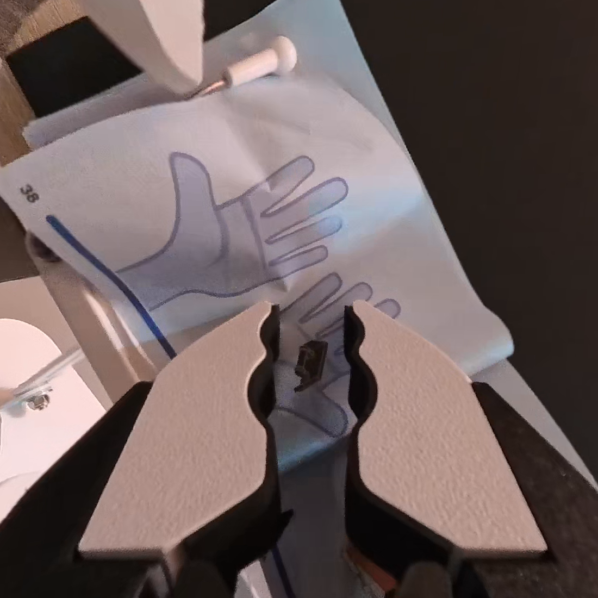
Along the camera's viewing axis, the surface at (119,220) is 13.4 centimeters out.
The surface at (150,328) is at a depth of 13.7 centimeters.
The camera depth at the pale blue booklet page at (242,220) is 14.0 centimeters.
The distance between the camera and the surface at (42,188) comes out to 13.0 centimeters.
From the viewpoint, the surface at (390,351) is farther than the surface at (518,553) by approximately 4.4 centimeters.
